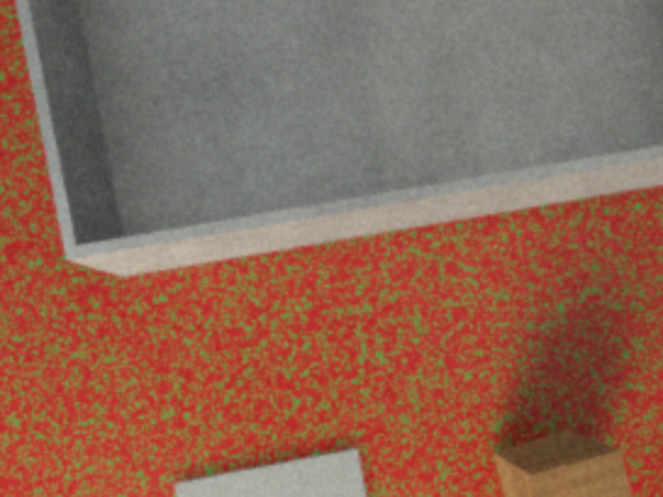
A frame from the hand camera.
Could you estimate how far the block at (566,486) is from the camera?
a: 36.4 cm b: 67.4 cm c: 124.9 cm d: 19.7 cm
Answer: d
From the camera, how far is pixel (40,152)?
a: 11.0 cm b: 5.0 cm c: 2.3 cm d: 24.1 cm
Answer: d
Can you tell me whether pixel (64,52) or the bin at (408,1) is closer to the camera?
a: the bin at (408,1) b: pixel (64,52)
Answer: b
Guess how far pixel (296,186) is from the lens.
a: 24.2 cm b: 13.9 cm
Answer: a
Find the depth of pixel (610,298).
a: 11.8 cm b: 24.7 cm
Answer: b
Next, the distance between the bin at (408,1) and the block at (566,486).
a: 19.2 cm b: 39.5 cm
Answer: a
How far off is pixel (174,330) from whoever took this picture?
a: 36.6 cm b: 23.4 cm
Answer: b
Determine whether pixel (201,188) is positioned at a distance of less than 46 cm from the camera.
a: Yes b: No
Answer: a
